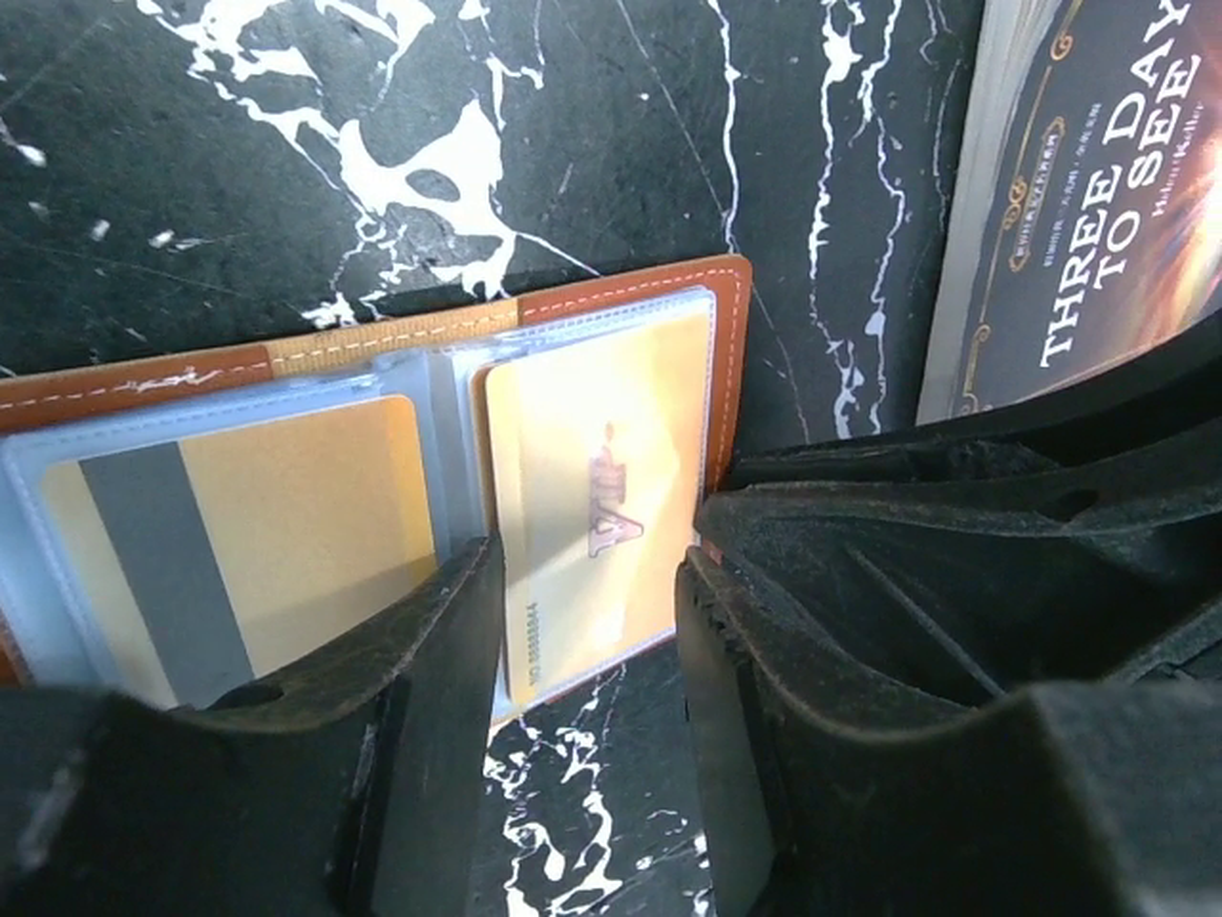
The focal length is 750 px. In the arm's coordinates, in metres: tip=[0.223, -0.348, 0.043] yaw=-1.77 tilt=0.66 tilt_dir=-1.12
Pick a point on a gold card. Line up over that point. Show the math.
Gold card: at (596, 421)
Spot straight below the gripper: (542, 514)
Error right in the picture ≈ 0.013 m
Error up in the picture ≈ 0.019 m
Picture right, in the arm's axes = (cos(yaw), sin(yaw)) = (cos(-1.77), sin(-1.77)) = (-0.198, -0.980)
Picture up, in the arm's axes = (-sin(yaw), cos(yaw)) = (0.980, -0.198)
Move = error right × picture right + error up × picture up = 0.013 × (-0.198, -0.980) + 0.019 × (0.980, -0.198) = (0.016, -0.017) m
Goal = tip + move = (0.223, -0.348) + (0.016, -0.017) = (0.239, -0.365) m
Length of the move = √(0.016² + (-0.017)²) = 0.023 m
Lined up already (within 0.02 m)? 0.023 ≥ 0.02, so no
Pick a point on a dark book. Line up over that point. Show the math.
Dark book: at (1083, 249)
Spot straight below the gripper: (542, 514)
Error right in the picture ≈ 0.175 m
Error up in the picture ≈ 0.041 m
Picture right, in the arm's axes = (cos(yaw), sin(yaw)) = (cos(-1.77), sin(-1.77)) = (-0.198, -0.980)
Picture up, in the arm's axes = (-sin(yaw), cos(yaw)) = (0.980, -0.198)
Move = error right × picture right + error up × picture up = 0.175 × (-0.198, -0.980) + 0.041 × (0.980, -0.198) = (0.006, -0.180) m
Goal = tip + move = (0.223, -0.348) + (0.006, -0.180) = (0.229, -0.528) m
Length of the move = √(0.006² + (-0.180)²) = 0.180 m
Lined up already (within 0.02 m)? 0.180 ≥ 0.02, so no
